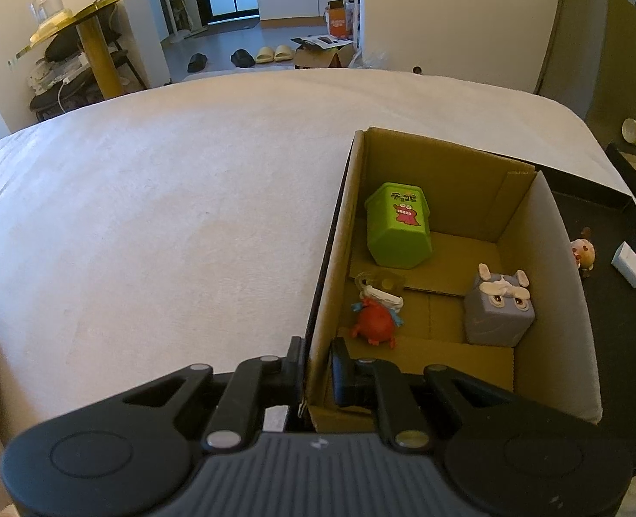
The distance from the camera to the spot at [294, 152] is 0.37m.
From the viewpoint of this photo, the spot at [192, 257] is 0.29m away.
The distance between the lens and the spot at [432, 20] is 1.06m.
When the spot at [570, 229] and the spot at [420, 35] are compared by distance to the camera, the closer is the spot at [570, 229].
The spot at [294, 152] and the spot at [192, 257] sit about 0.17m from each other.
